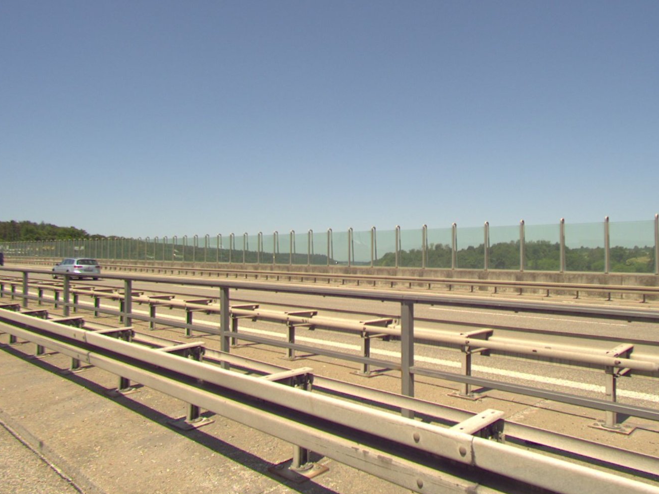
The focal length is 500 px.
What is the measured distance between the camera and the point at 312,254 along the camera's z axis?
3598 cm

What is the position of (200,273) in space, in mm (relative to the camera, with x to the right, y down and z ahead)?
(-10850, 2152, 43725)

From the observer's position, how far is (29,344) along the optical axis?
8.20m

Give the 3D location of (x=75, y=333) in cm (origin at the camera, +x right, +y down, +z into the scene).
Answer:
(-449, 150, 934)

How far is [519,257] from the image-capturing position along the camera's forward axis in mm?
24112

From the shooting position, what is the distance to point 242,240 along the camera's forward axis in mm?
41501

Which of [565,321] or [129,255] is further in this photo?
[129,255]

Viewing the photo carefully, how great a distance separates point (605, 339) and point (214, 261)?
38361 mm

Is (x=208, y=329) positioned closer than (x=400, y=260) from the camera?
Yes

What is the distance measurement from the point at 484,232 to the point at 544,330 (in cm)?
1505

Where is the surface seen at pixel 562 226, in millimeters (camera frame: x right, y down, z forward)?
(11011, -909, 22771)

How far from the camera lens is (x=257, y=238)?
4005 cm

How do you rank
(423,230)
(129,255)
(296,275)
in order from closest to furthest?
(423,230)
(296,275)
(129,255)

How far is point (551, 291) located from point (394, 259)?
1036cm

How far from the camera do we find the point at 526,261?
943 inches

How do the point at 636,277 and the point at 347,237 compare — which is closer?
the point at 636,277

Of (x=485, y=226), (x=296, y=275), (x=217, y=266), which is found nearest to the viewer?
(x=485, y=226)

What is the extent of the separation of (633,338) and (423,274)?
18.5 meters

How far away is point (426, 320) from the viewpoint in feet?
44.5

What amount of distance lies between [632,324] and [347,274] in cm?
2105

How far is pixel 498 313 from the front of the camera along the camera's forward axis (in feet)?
51.4

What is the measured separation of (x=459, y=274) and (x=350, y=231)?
884 cm

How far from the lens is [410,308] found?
17.2 metres
